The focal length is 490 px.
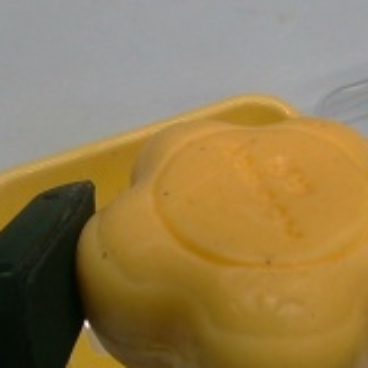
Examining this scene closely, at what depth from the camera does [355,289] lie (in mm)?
66

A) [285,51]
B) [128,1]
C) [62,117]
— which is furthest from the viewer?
[128,1]

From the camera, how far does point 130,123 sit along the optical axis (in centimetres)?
23.6

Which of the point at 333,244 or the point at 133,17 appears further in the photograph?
the point at 133,17

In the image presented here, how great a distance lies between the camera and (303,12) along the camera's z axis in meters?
0.288

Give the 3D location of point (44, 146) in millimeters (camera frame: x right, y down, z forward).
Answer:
(-63, -17, 228)

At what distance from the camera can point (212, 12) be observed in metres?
0.286

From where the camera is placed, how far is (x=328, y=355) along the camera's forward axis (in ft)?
0.199

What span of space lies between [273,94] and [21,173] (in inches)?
5.23

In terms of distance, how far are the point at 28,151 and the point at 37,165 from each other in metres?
0.054

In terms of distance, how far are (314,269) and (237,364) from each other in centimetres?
1.6

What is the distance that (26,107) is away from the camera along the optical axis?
0.241 metres

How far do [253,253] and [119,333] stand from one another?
0.081ft

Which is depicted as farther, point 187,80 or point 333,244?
point 187,80

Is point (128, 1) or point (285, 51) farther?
point (128, 1)

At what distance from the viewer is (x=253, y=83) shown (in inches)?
9.97

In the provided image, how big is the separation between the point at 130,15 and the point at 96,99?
0.068m

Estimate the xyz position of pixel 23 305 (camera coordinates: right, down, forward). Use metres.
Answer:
(-0.021, 0.016, 0.065)

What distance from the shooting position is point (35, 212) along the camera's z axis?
8.4cm

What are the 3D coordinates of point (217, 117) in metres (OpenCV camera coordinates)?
(0.013, -0.026, 0.193)

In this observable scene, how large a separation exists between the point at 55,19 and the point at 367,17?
18.0cm

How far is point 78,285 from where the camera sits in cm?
8.0

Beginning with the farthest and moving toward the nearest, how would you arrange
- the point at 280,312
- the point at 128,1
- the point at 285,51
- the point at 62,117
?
the point at 128,1 → the point at 285,51 → the point at 62,117 → the point at 280,312
